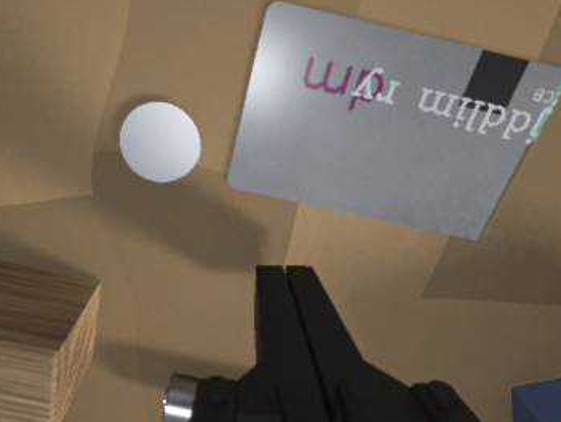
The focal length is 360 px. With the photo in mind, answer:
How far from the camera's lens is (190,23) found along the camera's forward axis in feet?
0.310

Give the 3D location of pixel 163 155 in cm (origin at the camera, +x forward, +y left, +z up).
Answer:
(10.5, 3.7, 1.7)

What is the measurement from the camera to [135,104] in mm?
100

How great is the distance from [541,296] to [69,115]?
0.556 feet

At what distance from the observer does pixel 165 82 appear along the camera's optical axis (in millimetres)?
99

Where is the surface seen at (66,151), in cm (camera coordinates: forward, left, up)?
(10.2, 6.8, 1.9)

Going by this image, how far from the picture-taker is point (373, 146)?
4.51 inches

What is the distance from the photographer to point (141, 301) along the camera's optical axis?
0.127m

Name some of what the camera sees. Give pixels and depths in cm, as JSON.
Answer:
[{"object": "cube", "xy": [13, 349], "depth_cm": 8.7}, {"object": "coin", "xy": [160, 141], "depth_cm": 10.4}, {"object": "card", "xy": [387, 122], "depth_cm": 11.2}]

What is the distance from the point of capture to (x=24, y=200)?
0.349 ft

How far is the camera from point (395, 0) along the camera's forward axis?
3.96 inches

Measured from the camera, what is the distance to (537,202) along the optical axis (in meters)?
0.130
